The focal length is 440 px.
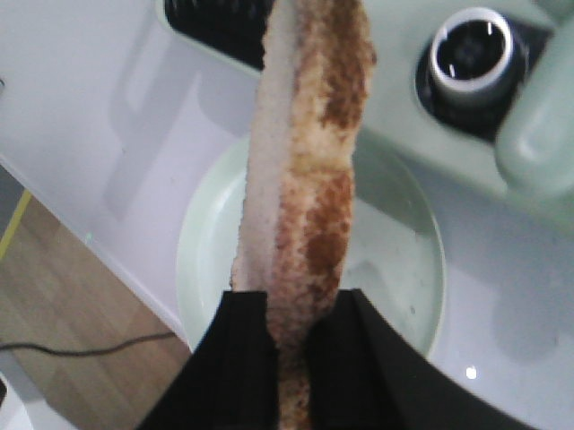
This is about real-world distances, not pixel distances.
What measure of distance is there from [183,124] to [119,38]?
12.1cm

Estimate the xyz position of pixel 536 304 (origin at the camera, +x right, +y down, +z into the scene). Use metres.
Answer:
(0.130, 0.051, 0.229)

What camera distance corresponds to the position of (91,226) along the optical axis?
396mm

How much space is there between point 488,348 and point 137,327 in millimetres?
1333

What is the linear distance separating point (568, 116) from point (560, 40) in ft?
0.098

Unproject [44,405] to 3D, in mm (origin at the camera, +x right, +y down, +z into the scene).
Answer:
(-214, 179, 397)

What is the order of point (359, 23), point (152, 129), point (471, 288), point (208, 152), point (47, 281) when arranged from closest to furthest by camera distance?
point (359, 23)
point (471, 288)
point (208, 152)
point (152, 129)
point (47, 281)

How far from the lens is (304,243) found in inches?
3.56

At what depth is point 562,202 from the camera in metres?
0.181

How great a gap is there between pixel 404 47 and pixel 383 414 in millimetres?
189

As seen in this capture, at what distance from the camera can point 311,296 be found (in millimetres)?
94

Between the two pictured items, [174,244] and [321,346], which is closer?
[321,346]

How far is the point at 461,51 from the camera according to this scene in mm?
188

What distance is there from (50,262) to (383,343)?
5.902 ft

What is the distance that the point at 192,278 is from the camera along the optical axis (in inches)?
12.69

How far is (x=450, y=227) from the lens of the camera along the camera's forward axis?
25.1 cm

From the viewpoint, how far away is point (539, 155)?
150 mm

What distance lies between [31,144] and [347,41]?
0.455 metres

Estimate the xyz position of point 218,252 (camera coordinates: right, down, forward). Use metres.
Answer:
(-0.048, 0.035, 0.323)

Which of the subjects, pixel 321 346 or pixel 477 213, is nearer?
pixel 321 346

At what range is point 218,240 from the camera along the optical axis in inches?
12.75

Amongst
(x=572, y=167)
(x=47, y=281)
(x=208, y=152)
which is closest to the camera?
(x=572, y=167)

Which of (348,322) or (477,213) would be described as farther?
(477,213)
